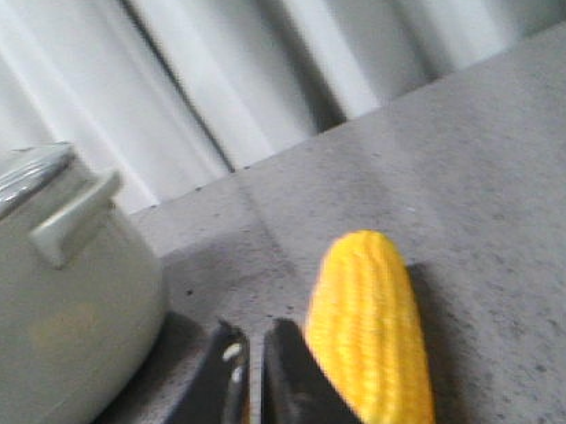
- depth of the point at x=161, y=364
Answer in m. Just the number.
= 0.433
- Does the point at x=70, y=198 appear closer to the camera than the point at x=470, y=321 in this picture? Write 1 for yes and 0 for no.
= 0
- Let me know the depth of the point at x=482, y=158. Answer in m. Just the number.
= 0.464
- Length of the straight line joining the point at x=482, y=158 and the point at x=70, y=198 (m)? Just the number.
= 0.272
- What's the camera-distance offset of the point at x=212, y=140 beyond the point at x=14, y=350 (m)? Just the number.
= 0.389
